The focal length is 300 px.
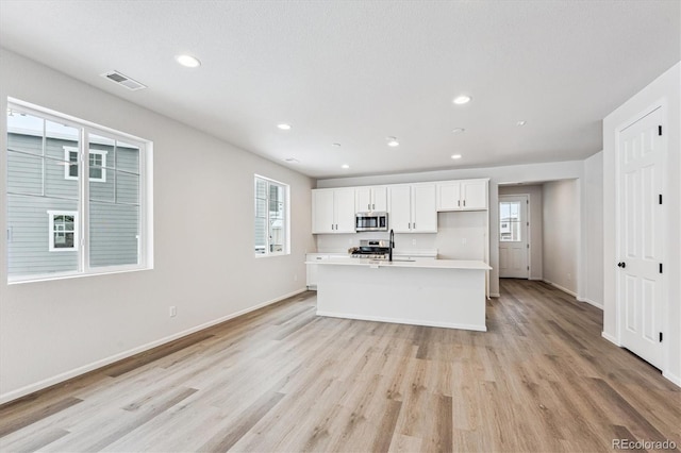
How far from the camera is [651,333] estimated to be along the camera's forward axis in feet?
9.43

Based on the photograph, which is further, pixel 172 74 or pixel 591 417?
pixel 172 74

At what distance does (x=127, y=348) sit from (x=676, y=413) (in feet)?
15.4

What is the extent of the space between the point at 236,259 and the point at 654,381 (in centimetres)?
488

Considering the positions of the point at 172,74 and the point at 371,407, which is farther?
the point at 172,74

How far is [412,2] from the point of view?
6.01 ft

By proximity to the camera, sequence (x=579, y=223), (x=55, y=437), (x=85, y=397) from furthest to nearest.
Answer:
1. (x=579, y=223)
2. (x=85, y=397)
3. (x=55, y=437)

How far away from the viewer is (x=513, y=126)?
3.93m

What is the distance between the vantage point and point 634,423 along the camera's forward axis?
204cm

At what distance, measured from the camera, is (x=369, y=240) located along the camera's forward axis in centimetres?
688

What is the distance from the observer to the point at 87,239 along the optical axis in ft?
9.56

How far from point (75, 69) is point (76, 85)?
22 cm

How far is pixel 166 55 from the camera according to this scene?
238 centimetres

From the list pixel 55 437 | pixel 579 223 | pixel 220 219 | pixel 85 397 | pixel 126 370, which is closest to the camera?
pixel 55 437

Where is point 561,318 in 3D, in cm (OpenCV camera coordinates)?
(329, 137, 454)

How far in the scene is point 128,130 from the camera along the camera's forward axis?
3219 millimetres

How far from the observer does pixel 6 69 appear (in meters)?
2.34

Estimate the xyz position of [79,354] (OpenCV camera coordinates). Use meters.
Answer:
(-2.37, 1.16, 2.77)

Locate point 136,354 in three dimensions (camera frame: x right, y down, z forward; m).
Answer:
(-2.16, 1.36, 3.24)

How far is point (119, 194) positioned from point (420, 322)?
401cm

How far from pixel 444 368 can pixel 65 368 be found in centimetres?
341

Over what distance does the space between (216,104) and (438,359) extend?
3.56 m

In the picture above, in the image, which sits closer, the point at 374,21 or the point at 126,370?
the point at 374,21
